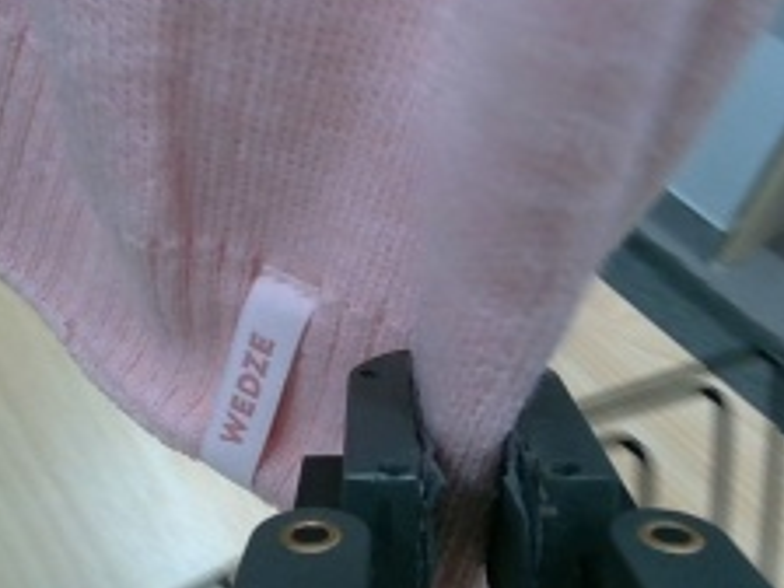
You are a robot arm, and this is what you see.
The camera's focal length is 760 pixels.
[request] How broad is the small white label @ [278, 302]? No need to be exact.
[reply] 1 centimeter.
[request] Give me the depth of the small white label @ [278, 302].
(A) 9 centimeters
(B) 19 centimeters
(C) 28 centimeters
(D) 13 centimeters
[reply] D
